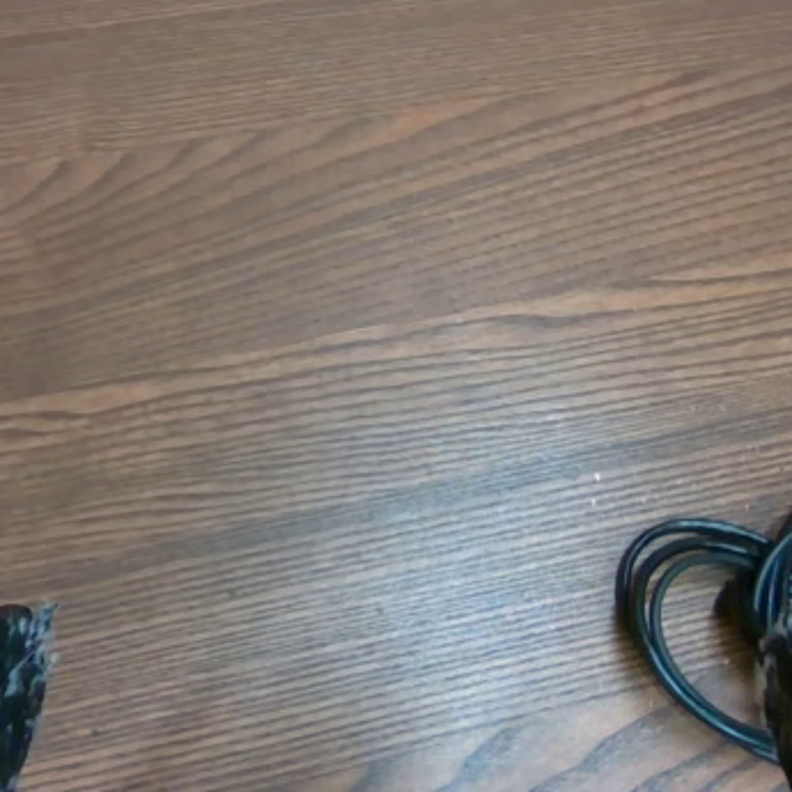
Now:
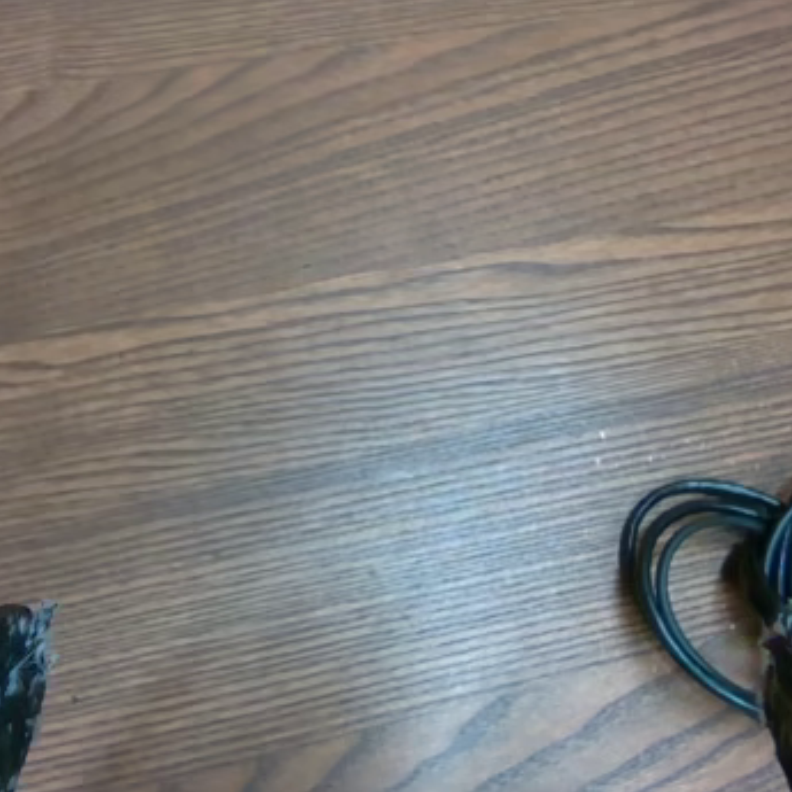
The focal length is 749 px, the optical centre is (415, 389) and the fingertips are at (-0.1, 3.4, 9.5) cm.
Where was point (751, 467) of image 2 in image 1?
[741, 507]
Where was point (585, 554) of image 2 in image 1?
[582, 591]
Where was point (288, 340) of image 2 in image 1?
[300, 390]
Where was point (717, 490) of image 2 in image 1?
[708, 528]
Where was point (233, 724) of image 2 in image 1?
[246, 756]
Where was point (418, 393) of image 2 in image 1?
[423, 439]
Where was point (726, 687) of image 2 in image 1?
[721, 719]
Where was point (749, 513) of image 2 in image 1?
[739, 550]
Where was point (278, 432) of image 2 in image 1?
[291, 476]
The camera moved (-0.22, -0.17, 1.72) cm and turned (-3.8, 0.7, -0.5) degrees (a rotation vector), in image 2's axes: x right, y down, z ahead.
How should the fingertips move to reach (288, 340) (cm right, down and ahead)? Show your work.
In image 1: (300, 390)
Lens distortion: small
With the camera's turn undone = (300, 390) rotated by (3.8, -0.7, 0.5) degrees = (291, 339)
Parallax in x = 291 - 288 = 3 px, too small to triangulate
Estimated depth ≈ 28.8 cm
Right of the camera = (x - centre x) * depth / focal length = (288 - 415) * 28.8 / 749 = -4.9 cm
Down from the camera = (y - centre y) * depth / focal length = (340 - 389) * 28.8 / 749 = -1.9 cm
From the fingertips = (right, down, depth) - fingertips = (-4.9, -1.9, 28.8) - (-0.1, 3.4, 9.5) = (-4.8, -5.3, 19.3) cm
Would closing now pinch that exact spot? no
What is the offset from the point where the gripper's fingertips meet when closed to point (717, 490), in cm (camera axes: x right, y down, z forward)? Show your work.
In image 1: (708, 528)
Lens distortion: small
With the camera's turn undone = (708, 528) rotated by (3.8, -0.7, 0.5) degrees = (694, 479)
Parallax in x = 694 - 717 = -23 px
Pixels from centre = 694 - 415 = 279 px
Depth = (focal length * move right - pixels from centre * move ahead) / parallax = (749 * (-0.22) - 279 * 1.72) / (-23) = (-164.78 - 479.88) / (-23) = -644.66 / (-23) = 28.0 cm
Right of the camera = (x - centre x) * depth / focal length = (717 - 415) * 28.0 / 749 = 11.3 cm
Down from the camera = (y - centre y) * depth / focal length = (490 - 389) * 28.0 / 749 = 3.8 cm
From the fingertips = (right, down, depth) - fingertips = (11.3, 3.8, 28.0) - (-0.1, 3.4, 9.5) = (11.4, 0.4, 18.5) cm
Would closing now pinch that exact spot? no
